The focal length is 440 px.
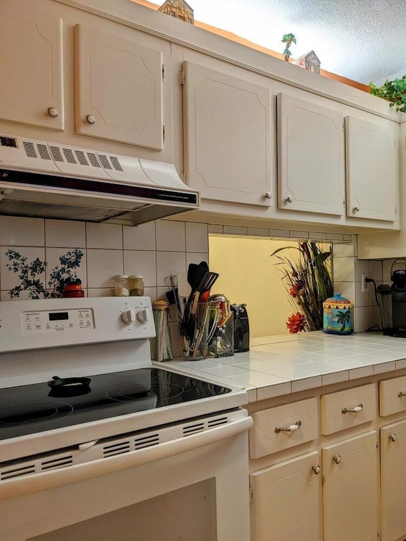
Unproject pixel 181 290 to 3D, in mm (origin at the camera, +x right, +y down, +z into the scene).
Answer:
(-86, 84, 1792)

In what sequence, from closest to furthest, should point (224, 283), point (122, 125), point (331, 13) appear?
point (122, 125), point (331, 13), point (224, 283)

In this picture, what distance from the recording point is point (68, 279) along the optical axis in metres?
1.56

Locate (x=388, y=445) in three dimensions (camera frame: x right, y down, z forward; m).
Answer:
(0.73, 0.69, 1.72)

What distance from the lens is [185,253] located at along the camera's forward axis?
191 centimetres

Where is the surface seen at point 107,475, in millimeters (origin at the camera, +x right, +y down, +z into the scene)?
(-211, 452, 964)

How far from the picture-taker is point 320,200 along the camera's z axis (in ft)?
6.58

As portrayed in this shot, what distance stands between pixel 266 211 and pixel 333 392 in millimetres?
754

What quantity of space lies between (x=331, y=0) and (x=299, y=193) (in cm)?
95

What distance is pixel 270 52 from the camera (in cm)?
256

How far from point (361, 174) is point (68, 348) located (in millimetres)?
1623

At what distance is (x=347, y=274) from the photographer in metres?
2.62

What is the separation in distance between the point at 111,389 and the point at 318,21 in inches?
79.9

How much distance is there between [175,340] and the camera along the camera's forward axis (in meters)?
1.84

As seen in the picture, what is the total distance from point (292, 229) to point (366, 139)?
1.90ft

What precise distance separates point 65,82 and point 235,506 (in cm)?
132

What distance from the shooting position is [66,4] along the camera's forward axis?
133cm

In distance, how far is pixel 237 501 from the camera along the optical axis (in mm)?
1195

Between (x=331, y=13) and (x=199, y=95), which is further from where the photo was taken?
(x=331, y=13)

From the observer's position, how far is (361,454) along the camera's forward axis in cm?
162

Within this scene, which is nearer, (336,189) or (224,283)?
(336,189)

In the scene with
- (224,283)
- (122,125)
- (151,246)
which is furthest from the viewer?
(224,283)

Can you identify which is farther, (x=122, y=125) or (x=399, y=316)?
(x=399, y=316)
